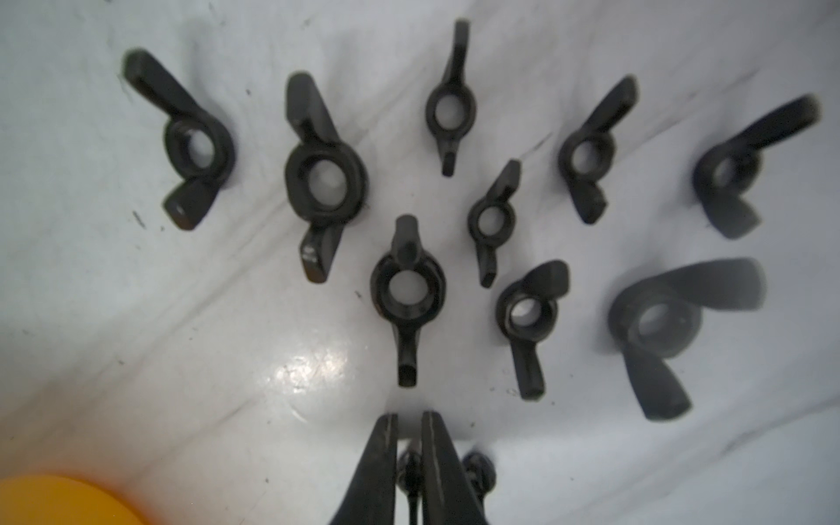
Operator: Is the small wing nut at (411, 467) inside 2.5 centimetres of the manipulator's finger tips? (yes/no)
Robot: Yes.
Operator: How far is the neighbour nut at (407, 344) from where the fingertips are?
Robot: 1.5 inches.
